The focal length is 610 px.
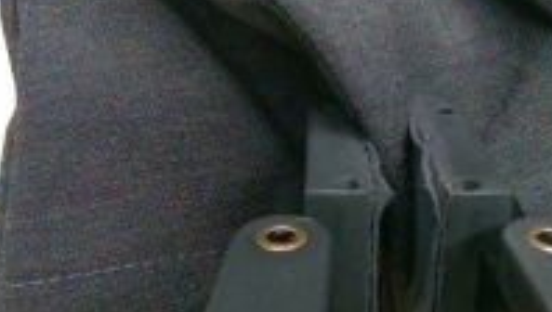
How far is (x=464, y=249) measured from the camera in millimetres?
80

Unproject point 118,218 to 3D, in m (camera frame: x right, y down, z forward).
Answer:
(-0.029, 0.011, 0.117)

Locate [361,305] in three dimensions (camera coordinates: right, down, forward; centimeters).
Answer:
(1.2, 2.0, 8.4)

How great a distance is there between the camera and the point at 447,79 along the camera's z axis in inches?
5.10

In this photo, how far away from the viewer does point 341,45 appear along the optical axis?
102 mm

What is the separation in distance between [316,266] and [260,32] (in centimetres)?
5.9

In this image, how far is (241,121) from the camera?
0.117 m

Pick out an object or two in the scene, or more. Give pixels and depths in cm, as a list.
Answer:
- cloth (157, 87): 11.5 cm

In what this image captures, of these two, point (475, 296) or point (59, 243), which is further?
point (59, 243)

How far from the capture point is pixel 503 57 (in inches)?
5.57

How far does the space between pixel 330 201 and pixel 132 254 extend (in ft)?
0.172

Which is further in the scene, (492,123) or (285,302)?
(492,123)

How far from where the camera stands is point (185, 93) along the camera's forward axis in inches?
4.55

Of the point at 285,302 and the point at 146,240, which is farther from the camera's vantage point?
the point at 146,240

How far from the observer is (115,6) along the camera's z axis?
122mm

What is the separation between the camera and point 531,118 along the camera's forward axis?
139 mm

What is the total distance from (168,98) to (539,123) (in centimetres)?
8.6

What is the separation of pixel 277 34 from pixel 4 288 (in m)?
0.066
